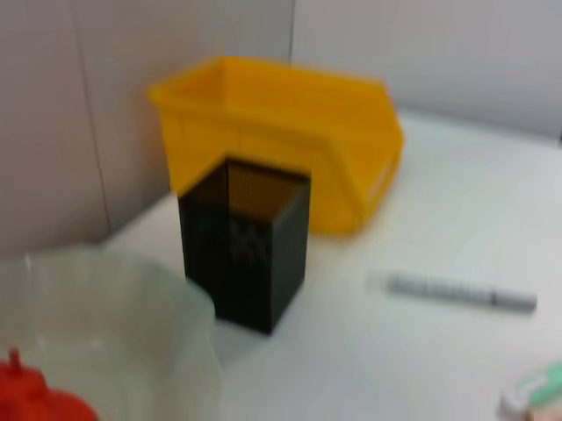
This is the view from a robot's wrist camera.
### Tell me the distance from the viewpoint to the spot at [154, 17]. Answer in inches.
20

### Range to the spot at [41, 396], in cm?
27

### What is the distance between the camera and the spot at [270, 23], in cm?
73

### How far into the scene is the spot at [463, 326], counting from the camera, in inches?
16

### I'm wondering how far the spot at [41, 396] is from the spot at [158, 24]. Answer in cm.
37

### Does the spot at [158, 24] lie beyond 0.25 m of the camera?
yes

